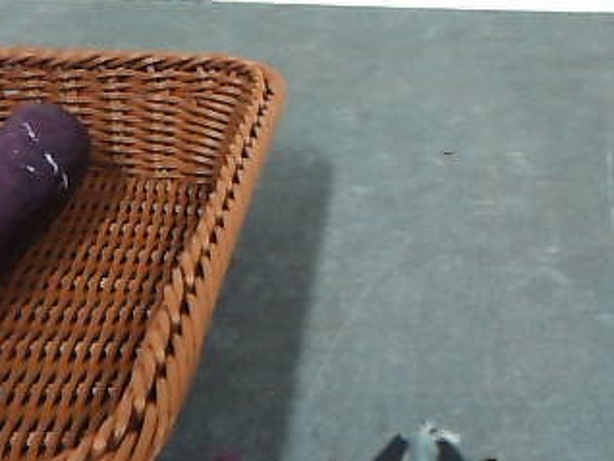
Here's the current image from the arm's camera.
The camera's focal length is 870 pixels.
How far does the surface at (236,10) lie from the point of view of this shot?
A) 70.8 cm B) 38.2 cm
A
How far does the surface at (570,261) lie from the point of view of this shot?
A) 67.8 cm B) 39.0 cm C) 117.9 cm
B
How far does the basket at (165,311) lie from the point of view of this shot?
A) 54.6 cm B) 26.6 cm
B
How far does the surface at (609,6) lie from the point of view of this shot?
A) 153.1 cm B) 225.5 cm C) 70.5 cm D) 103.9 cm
C
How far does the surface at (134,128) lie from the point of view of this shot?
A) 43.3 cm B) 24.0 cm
A
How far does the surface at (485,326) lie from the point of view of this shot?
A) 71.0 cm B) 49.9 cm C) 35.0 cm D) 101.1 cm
C
